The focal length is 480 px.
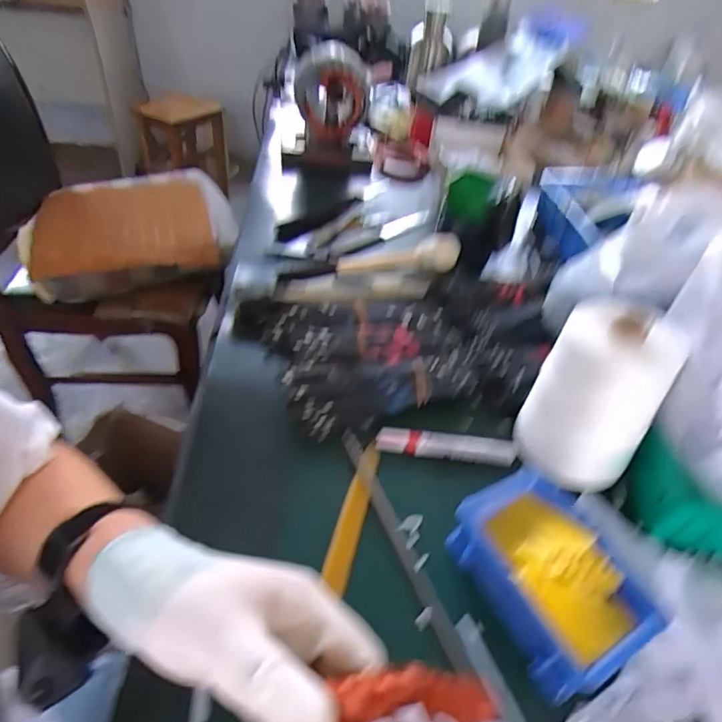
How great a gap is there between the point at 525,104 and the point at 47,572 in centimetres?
135.3

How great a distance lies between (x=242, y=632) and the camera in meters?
0.201

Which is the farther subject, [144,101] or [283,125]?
[144,101]

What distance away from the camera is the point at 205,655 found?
198 millimetres

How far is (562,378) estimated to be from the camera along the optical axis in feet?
1.535

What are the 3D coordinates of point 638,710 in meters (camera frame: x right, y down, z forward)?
(0.206, 0.260, 0.358)

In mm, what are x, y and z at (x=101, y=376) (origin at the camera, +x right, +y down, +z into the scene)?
(-663, 40, 1232)

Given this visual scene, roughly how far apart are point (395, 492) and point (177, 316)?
0.819 meters

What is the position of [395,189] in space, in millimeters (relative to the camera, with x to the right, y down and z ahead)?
(68, -340, 954)

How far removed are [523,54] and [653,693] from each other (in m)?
1.569

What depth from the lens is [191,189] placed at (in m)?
1.275

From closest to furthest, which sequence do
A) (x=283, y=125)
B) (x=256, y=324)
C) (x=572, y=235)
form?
(x=256, y=324)
(x=572, y=235)
(x=283, y=125)

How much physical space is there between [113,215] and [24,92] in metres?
0.518

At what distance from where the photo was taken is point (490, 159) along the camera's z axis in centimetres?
103.5

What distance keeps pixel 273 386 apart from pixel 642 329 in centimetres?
35.4

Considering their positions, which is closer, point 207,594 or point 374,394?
point 207,594

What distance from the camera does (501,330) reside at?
0.611 metres

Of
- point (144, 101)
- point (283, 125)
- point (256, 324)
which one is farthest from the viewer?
point (144, 101)

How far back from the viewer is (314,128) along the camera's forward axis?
1.030 meters

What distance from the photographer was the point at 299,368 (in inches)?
20.58

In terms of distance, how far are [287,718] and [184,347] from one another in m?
1.082

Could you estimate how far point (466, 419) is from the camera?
53.9cm

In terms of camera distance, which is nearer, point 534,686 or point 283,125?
point 534,686
